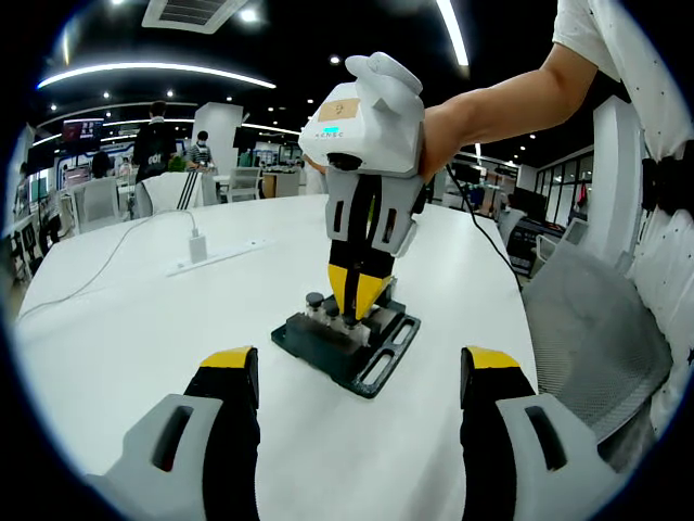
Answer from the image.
> Could you figure out which of the surface at (x=493, y=257) and the surface at (x=261, y=148) is farther away? Reply in plain English.
The surface at (x=261, y=148), I'd say.
> Compared with the surface at (x=458, y=306), is the surface at (x=264, y=148) closer to the camera?
nope
> Can you tell if the surface at (x=395, y=113) is more than 0.15 m away from the camera?
nope
> Figure out the depth difference between the surface at (x=516, y=266) and the closer surface at (x=280, y=383)
Reply in plain English.
Roughly 2.354 m farther from the camera.
